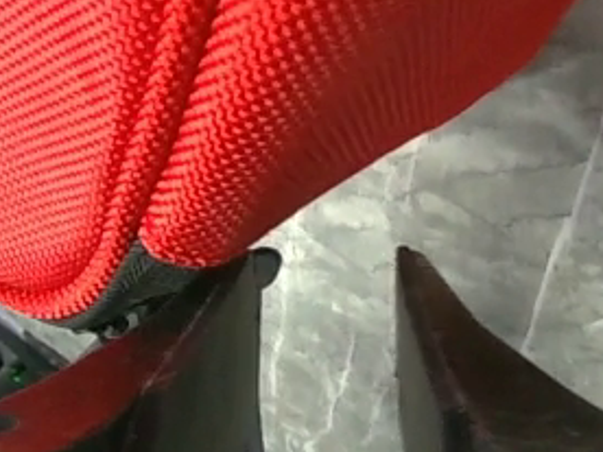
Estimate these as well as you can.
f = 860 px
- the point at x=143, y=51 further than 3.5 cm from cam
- yes
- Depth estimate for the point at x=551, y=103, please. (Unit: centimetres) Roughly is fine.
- 17 cm
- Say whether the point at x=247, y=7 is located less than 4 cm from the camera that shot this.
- no
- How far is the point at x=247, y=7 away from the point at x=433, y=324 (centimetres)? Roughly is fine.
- 5 cm
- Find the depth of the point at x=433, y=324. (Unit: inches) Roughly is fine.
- 4 in
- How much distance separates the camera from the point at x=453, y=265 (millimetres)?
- 211 mm
